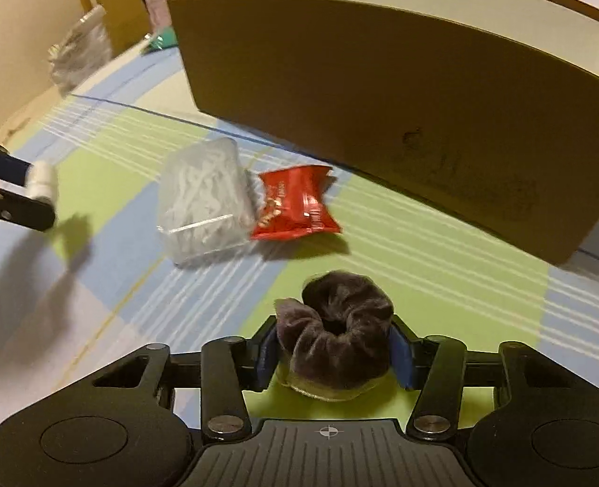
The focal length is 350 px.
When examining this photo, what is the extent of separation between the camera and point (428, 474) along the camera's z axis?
4.3cm

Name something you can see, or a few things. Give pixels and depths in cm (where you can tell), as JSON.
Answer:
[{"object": "red snack packet", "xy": [296, 205], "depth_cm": 19.8}, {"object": "dark velvet scrunchie", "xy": [341, 341]}, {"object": "open brown cardboard box", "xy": [400, 101], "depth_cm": 17.3}]

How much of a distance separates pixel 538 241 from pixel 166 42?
54.1 cm

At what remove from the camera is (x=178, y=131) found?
0.30m

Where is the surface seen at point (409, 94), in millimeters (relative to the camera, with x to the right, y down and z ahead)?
(57, -78, 166)

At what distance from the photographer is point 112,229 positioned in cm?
23.3

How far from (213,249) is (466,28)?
0.576ft

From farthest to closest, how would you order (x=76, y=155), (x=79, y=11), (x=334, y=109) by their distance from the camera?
(x=79, y=11), (x=76, y=155), (x=334, y=109)

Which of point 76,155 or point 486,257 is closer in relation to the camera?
point 486,257

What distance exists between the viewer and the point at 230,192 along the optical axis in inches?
8.27

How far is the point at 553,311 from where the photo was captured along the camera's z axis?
0.512 ft

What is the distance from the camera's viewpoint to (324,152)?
0.804ft

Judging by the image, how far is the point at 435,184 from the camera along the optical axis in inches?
7.82

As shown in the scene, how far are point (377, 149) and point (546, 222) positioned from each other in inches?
4.42

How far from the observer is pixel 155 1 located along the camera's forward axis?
923 millimetres

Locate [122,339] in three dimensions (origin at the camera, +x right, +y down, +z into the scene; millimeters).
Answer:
(-102, 55, 178)

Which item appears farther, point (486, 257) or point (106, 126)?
point (106, 126)

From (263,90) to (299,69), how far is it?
0.04m
